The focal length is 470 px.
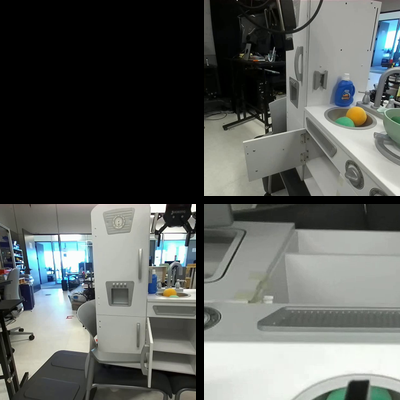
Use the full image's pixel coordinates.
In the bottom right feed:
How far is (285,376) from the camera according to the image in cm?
40.4

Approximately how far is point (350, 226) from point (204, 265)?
0.943 feet

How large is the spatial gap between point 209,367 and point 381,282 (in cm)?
30.6

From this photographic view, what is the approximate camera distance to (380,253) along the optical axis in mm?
732

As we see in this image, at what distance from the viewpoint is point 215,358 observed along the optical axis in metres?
0.407

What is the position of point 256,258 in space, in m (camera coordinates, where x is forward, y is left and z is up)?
(0.610, 0.052, 0.052)

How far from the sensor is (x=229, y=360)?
40.6 cm

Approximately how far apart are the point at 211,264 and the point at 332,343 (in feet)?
0.859

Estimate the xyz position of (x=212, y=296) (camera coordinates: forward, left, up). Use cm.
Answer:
(50.6, 8.6, 0.4)

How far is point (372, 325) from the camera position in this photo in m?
0.414

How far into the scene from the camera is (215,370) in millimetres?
412

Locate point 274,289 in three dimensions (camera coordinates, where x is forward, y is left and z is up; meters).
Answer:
(0.583, 0.031, 0.014)

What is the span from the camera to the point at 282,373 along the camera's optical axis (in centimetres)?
40.3

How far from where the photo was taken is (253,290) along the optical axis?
51.6 centimetres

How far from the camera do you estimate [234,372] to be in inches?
16.15
